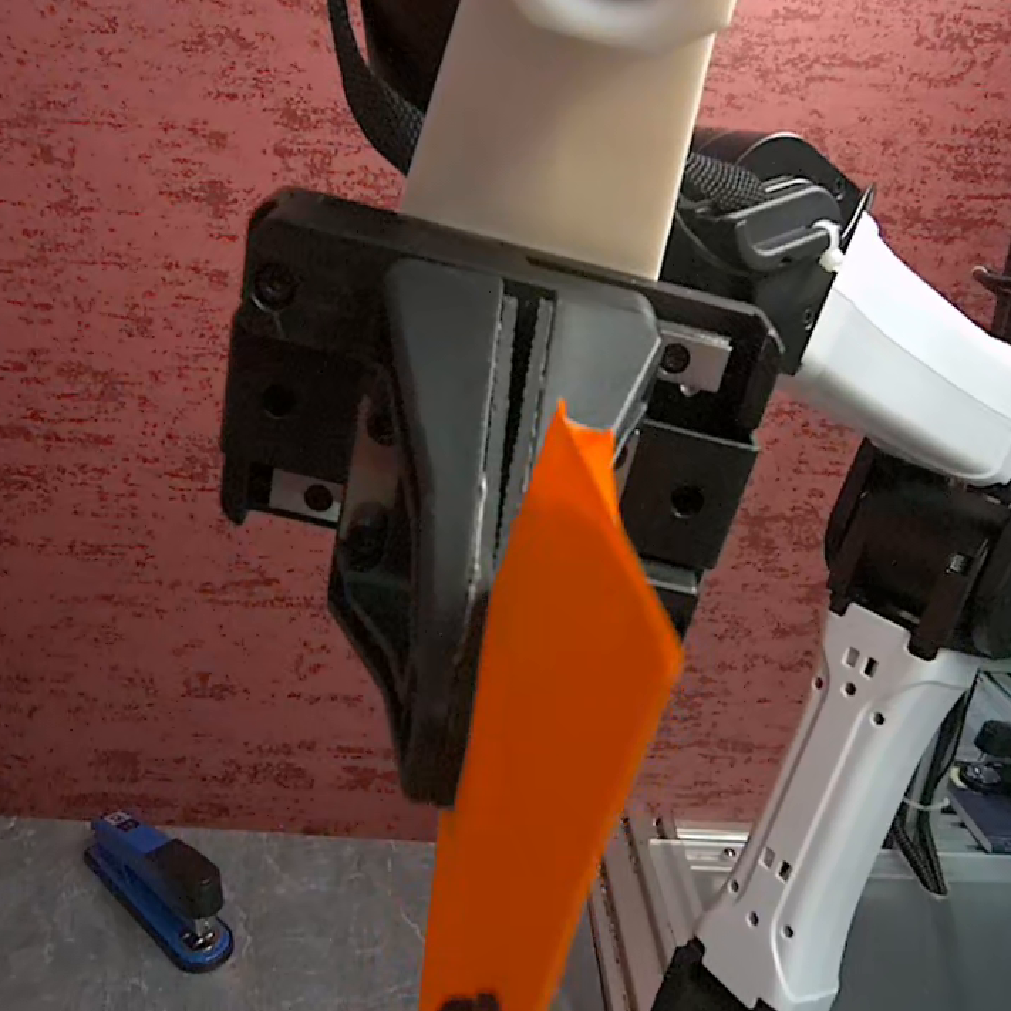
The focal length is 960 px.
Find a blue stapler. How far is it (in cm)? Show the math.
Pixel: (164, 879)
Edge pixels: (107, 815), (230, 955)
Size in pixels = sqrt((230 - 107)^2 + (955 - 815)^2) = 186 px
Actual size ≈ 14.1 cm
Distance from the camera = focal length * actual size / size in pixels = 960 * 14.1 / 186 = 72.8 cm
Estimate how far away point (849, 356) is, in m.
0.334
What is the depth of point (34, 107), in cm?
64.9
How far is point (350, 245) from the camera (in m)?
0.162
